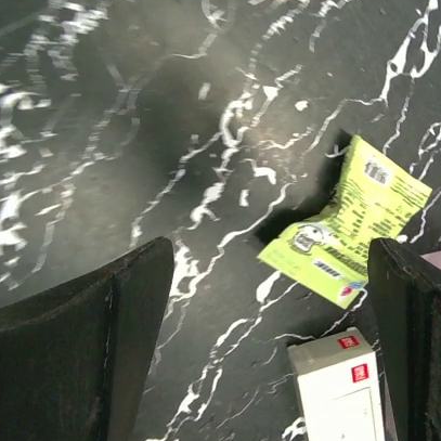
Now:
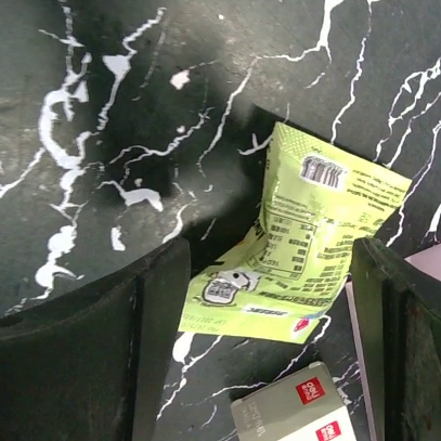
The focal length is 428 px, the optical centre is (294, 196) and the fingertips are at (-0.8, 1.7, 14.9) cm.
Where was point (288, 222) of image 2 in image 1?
[353, 197]
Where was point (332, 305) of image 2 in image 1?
[368, 281]
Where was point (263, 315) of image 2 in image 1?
[324, 273]
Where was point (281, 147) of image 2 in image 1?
[355, 150]
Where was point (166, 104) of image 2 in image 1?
[290, 118]
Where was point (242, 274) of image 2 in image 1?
[319, 230]
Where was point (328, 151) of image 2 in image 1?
[382, 159]
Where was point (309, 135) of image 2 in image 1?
[371, 147]
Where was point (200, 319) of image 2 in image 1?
[286, 260]
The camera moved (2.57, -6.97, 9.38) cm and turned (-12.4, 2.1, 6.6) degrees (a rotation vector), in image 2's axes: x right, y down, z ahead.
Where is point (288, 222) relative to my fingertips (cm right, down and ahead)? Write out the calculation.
Match in image 1: (353, 197)
Lens distortion: small
With the camera's turn undone = (353, 197) rotated by (12.4, -2.1, -6.6) degrees = (333, 97)
Disparity in y = 97 - 222 = -125 px
Pixels from centre = 97 - 196 = -99 px
Depth = (focal length * move down - pixels from centre * move ahead) / disparity = (428 * (-6.97) - (-99) * 9.38) / (-125) = (-2983.16 - (-928.62)) / (-125) = -2054.54 / (-125) = 16.4 cm
Right of the camera = (x - centre x) * depth / focal length = (288 - 294) * 16.4 / 428 = -0.2 cm
Down from the camera = (y - centre y) * depth / focal length = (222 - 196) * 16.4 / 428 = 1.0 cm
Offset = (right, down, depth) - fingertips = (-0.2, 1.0, 16.4) - (-0.8, 1.7, 14.9) = (0.6, -0.7, 1.5) cm
If I closed now, would that point be between the fingertips? maybe
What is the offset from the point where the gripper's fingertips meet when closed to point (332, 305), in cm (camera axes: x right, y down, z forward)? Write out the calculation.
Match in image 1: (368, 281)
Lens distortion: small
With the camera's turn undone = (368, 281) rotated by (12.4, -2.1, -6.6) degrees = (355, 179)
Disparity in y = 179 - 305 = -126 px
Pixels from centre = 179 - 196 = -17 px
Depth = (focal length * move down - pixels from centre * move ahead) / disparity = (428 * (-6.97) - (-17) * 9.38) / (-126) = (-2983.16 - (-159.46)) / (-126) = -2823.7 / (-126) = 22.4 cm
Right of the camera = (x - centre x) * depth / focal length = (332 - 294) * 22.4 / 428 = 2.0 cm
Down from the camera = (y - centre y) * depth / focal length = (305 - 196) * 22.4 / 428 = 5.7 cm
Offset = (right, down, depth) - fingertips = (2.0, 5.7, 22.4) - (-0.8, 1.7, 14.9) = (2.8, 4.0, 7.5) cm
If I closed now, would that point be between the fingertips? no
